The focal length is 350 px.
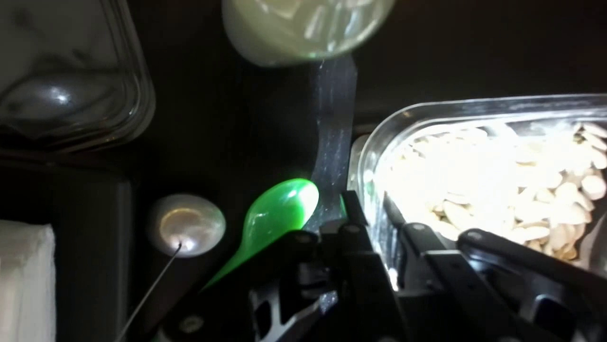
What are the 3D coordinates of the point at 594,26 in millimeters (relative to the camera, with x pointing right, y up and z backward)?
(190, 97, -230)

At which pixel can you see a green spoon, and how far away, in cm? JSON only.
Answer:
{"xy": [274, 215], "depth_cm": 18.8}

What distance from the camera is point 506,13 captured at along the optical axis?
0.215 meters

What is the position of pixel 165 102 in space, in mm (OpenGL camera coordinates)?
(-74, 37, -184)

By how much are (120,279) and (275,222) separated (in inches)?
3.07

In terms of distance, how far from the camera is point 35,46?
16.0 cm

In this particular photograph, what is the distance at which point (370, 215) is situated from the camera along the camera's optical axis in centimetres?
17.1

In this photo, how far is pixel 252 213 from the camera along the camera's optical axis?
0.191m

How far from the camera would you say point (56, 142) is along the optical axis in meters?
0.172

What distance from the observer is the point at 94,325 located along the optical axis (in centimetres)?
16.2

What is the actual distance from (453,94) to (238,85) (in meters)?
0.134

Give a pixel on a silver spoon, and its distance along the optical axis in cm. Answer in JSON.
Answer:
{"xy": [189, 226], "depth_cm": 17.5}

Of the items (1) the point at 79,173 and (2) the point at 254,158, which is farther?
(2) the point at 254,158

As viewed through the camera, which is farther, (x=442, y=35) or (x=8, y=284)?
(x=442, y=35)

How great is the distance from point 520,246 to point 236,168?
5.66 inches

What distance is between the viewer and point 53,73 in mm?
164

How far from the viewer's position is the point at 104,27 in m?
0.165

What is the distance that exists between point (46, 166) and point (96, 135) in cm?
4.0

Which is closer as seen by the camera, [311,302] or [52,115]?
[311,302]
